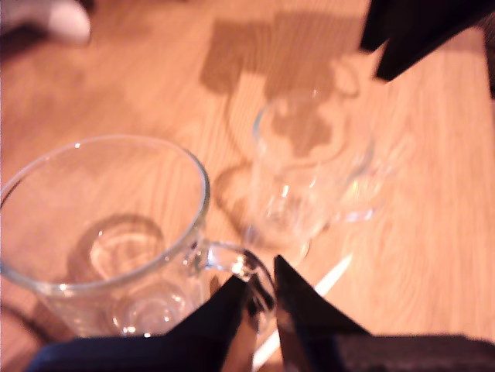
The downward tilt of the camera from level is 54°.
